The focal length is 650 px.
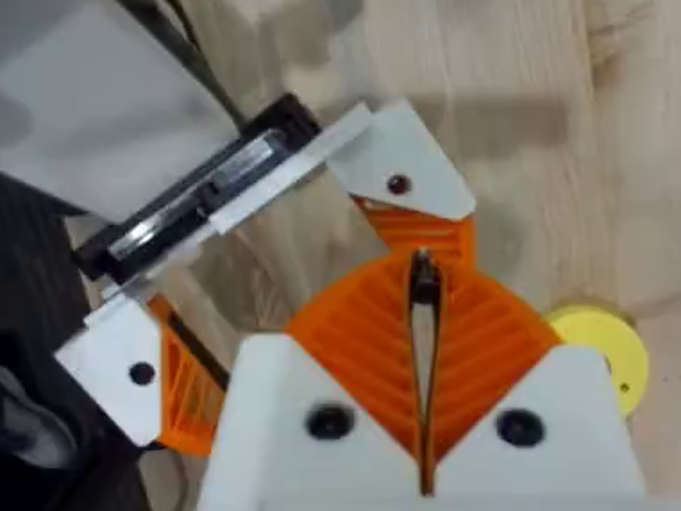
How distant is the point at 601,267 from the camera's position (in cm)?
43.7

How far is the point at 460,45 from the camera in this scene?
413mm

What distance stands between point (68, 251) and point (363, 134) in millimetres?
1232

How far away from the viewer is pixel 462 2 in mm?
407

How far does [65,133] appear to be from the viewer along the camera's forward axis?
19.3 cm

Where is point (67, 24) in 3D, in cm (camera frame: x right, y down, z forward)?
(-6.7, -5.7, 16.7)

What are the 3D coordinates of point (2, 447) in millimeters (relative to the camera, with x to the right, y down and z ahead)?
(-685, 393, 1408)

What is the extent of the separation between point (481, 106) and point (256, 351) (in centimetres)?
30.7

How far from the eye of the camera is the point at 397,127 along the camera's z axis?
0.254 m

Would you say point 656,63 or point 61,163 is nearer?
point 61,163

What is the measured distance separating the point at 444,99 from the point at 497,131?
0.041 meters

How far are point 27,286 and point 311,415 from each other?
138.8 cm

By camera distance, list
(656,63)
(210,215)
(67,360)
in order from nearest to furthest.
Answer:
1. (210,215)
2. (67,360)
3. (656,63)

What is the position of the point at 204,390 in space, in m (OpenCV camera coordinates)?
(-0.057, 0.058, 0.287)

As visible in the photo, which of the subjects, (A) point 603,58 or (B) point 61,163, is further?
(A) point 603,58

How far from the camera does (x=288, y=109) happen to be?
9.47 inches

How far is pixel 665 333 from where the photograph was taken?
444 millimetres

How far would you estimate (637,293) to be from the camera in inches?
17.29

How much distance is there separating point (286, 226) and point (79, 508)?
20.4cm

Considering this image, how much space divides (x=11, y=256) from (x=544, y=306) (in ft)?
3.995

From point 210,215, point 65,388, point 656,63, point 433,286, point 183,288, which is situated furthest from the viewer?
point 65,388

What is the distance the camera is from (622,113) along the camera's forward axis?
414mm

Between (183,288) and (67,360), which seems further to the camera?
(183,288)
